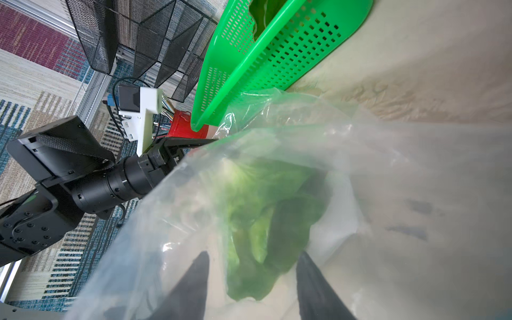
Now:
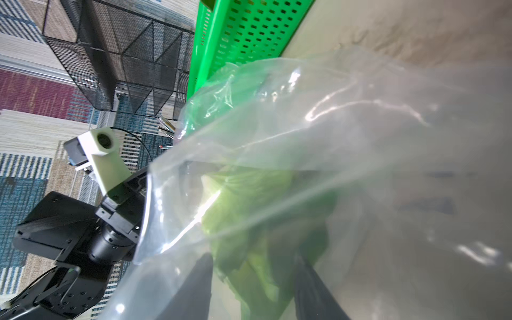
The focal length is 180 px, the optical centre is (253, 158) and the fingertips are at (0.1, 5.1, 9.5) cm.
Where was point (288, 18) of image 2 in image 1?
[321, 49]
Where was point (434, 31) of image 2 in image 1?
[437, 107]
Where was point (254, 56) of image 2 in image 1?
[280, 73]
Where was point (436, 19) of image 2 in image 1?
[440, 99]
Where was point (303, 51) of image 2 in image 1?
[327, 79]
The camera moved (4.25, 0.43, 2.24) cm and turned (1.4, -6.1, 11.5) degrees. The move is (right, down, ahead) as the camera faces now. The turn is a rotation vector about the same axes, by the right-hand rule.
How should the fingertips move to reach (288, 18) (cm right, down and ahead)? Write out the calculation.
Match in image 1: (321, 49)
Lens distortion: small
Without the rotation = (321, 49) rotated by (-1.4, 6.1, -11.5) degrees = (319, 37)
Parallax in x = 319 - 288 = 31 px
Pixels from centre = 319 - 253 = 66 px
Depth = (focal length × move right - pixels from centre × move ahead) / parallax = (180 × 4.25 - 66 × 2.24) / 31 = (765 - 147.84) / 31 = 617.16 / 31 = 19.9 cm
Right of the camera ≈ 4.0 cm
Down from the camera ≈ -14.4 cm
From the fingertips = (right, down, depth) - fingertips = (4.0, -14.4, 19.9) - (0.1, 5.1, 9.5) = (3.9, -19.5, 10.4) cm
Between the fingers? no
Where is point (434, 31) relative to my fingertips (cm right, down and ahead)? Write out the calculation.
Match in image 1: (437, 107)
Lens distortion: small, but non-square pixels can throw off triangulation
Depth by eye ≈ 9.8 cm
Right of the camera ≈ 9.9 cm
Down from the camera ≈ -6.5 cm
From the fingertips = (right, down, depth) - fingertips = (9.9, -6.5, 9.8) - (0.1, 5.1, 9.5) = (9.8, -11.6, 0.3) cm
Between the fingers? no
